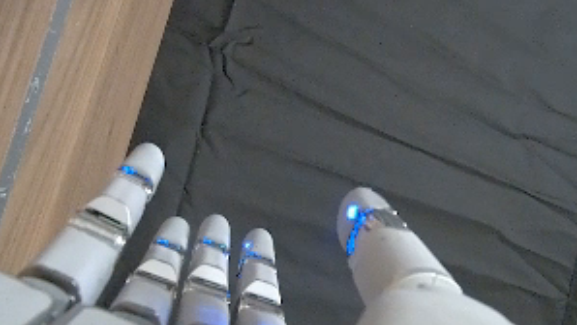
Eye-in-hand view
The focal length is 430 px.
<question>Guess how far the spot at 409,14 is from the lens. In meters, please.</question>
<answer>0.790 m</answer>
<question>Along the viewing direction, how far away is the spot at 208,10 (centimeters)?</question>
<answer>67.2 cm</answer>
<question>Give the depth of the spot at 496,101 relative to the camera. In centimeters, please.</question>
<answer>82.4 cm</answer>
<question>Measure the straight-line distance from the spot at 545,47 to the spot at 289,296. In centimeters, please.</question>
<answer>66.2 cm</answer>
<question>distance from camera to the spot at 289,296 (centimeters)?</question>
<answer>64.8 cm</answer>
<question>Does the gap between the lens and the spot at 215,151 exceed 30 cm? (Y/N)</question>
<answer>Y</answer>
